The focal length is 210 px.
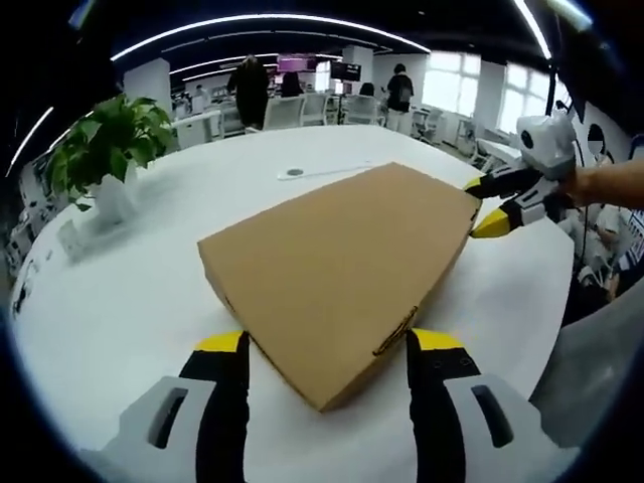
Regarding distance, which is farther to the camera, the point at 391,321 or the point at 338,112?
the point at 338,112

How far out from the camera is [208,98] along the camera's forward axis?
3754 mm

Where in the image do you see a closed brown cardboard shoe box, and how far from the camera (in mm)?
[337,267], 134 mm

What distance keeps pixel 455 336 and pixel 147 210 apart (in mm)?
619

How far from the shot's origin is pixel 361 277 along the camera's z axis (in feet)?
0.42

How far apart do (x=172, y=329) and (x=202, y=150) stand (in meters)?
0.79

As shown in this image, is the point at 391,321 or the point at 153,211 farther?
the point at 153,211

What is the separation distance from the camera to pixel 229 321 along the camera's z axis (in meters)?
0.20

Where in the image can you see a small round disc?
(293, 172)

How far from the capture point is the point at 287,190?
1.363ft

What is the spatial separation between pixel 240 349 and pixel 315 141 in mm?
757

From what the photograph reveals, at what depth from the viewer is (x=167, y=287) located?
8.64 inches

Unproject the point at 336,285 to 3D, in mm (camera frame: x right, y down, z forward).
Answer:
(4, 27, 122)

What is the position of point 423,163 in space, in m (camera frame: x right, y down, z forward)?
(0.300, -0.243, 0.605)

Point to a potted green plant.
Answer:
(111, 141)

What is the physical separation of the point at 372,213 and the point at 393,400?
0.556 feet

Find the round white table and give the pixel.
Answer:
[121,312]

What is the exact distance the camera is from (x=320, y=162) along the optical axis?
544 mm

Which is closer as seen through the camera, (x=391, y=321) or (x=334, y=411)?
(x=391, y=321)

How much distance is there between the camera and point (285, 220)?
6.66 inches

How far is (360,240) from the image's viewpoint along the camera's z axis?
154 mm
